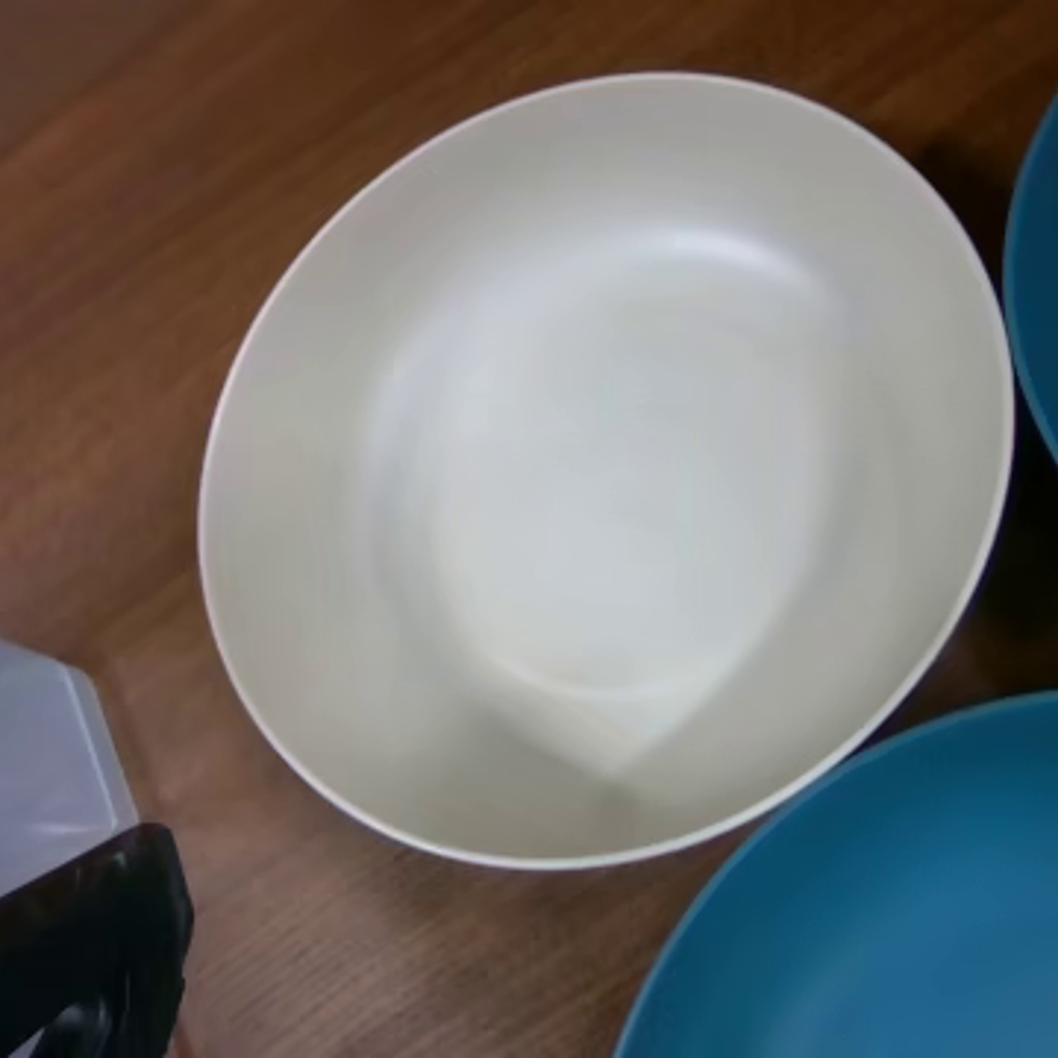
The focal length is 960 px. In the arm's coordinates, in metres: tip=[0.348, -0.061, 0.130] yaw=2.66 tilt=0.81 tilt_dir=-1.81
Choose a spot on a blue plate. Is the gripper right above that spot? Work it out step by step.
Blue plate: at (883, 938)
Spot straight below the gripper: (796, 875)
Error right in the image ≈ 0.015 m
Error up in the image ≈ -0.013 m
Image right, in the arm's axes = (cos(yaw), sin(yaw)) = (cos(2.66), sin(2.66)) = (-0.886, 0.463)
Image up, in the arm's axes = (-sin(yaw), cos(yaw)) = (-0.463, -0.886)
Move = error right · image right + error up · image up = 0.015 · (-0.886, 0.463) + (-0.013) · (-0.463, -0.886) = (-0.007, 0.018) m
New position = tip + move = (0.348, -0.061) + (-0.007, 0.018) = (0.341, -0.043) m
Distance to move = √((-0.007)² + 0.018²) = 0.019 m
Lined up (within 0.02 m)? 0.019 < 0.02, so yes
